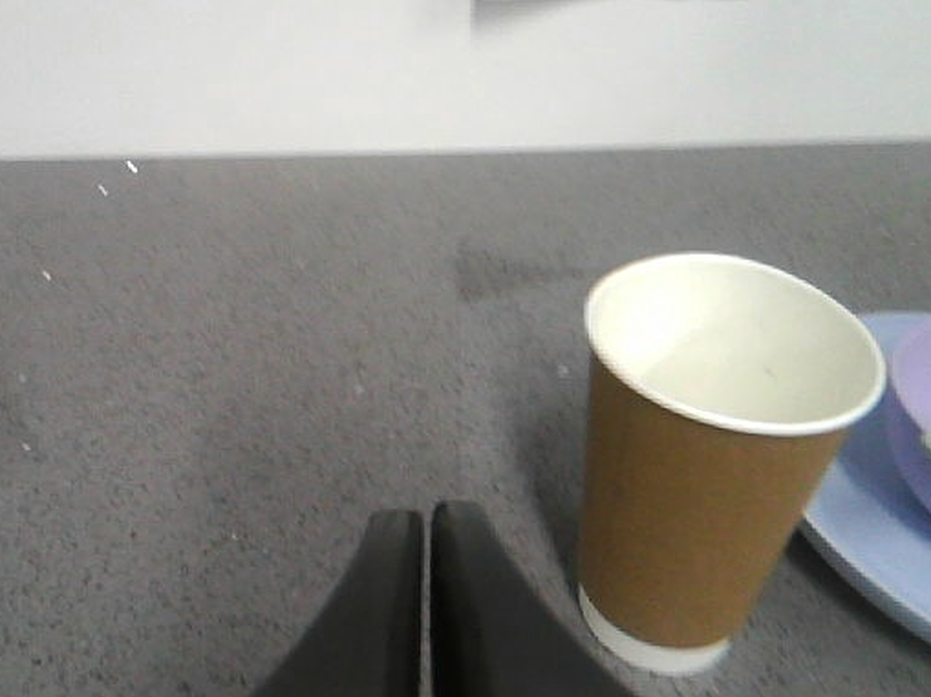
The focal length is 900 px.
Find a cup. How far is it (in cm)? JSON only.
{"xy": [736, 375], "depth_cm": 32.1}
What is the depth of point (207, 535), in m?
0.369
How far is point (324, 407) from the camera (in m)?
0.437
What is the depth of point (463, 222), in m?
0.592
